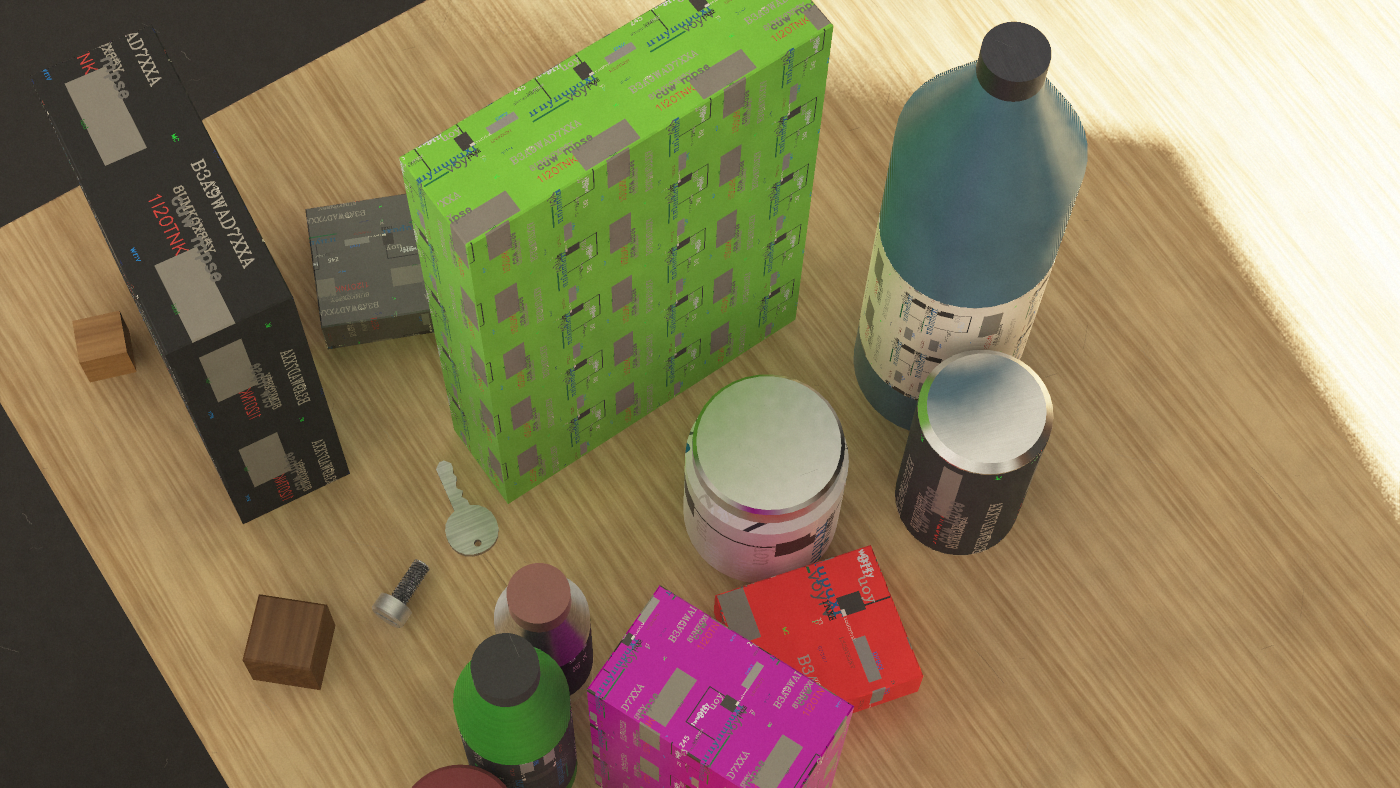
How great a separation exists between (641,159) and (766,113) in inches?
2.87

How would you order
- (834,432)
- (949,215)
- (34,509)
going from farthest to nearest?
1. (34,509)
2. (834,432)
3. (949,215)

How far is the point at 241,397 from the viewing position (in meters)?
1.080

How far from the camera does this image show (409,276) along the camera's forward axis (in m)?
1.233

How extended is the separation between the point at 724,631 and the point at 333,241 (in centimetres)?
36.3

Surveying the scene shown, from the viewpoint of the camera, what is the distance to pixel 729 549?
115.4 cm

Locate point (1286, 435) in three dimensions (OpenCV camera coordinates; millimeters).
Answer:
(317, 22, 1235)

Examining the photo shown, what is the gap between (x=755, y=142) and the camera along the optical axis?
3.404 ft

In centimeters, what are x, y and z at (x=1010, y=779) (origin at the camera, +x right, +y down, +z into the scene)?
(15.7, 19.5, 115.4)

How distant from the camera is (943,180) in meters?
1.012

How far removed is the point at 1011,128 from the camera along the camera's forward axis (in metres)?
0.986

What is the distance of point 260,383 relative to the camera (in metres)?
1.077

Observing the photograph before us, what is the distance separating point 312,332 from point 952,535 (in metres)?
0.366

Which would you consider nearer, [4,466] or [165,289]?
[165,289]

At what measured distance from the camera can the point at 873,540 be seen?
1.206 metres

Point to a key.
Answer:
[466, 519]

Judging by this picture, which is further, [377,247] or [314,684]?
[377,247]

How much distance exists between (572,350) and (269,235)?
0.259 meters

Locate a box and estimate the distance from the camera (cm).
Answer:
(367, 272), 123.3 cm
